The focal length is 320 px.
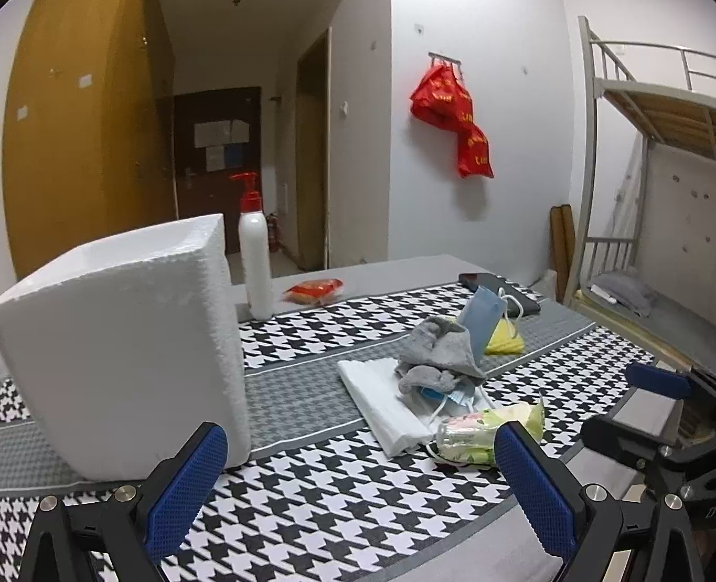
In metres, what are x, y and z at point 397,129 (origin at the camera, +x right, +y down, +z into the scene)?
(0.178, -0.752, 1.362)

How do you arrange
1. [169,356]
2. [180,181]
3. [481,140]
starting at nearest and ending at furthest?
[169,356], [481,140], [180,181]

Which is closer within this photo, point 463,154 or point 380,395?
point 380,395

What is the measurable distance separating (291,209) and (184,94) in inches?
80.45

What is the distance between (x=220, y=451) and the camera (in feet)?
0.31

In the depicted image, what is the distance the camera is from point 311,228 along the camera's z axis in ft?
9.70

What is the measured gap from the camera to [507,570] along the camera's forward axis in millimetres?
123

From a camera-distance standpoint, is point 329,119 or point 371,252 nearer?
point 371,252

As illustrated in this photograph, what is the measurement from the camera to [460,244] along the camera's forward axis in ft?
5.69

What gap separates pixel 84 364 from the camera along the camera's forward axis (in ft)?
0.45

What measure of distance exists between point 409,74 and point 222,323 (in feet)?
5.10

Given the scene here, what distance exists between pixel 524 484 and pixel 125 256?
35.3 centimetres

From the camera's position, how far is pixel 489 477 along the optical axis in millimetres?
195

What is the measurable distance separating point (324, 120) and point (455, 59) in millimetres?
1023

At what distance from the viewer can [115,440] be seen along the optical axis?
15.9 centimetres

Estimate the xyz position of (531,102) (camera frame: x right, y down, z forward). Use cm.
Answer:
(110.2, -126.0, 161.4)

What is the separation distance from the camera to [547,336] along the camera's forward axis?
15.50 inches

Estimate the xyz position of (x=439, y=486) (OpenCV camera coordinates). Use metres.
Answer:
(0.058, 0.136, 0.192)

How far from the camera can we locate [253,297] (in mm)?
419

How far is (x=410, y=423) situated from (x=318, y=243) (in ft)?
9.38

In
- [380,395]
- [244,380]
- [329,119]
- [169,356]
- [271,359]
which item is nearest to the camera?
[169,356]

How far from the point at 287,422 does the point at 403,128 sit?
1445mm
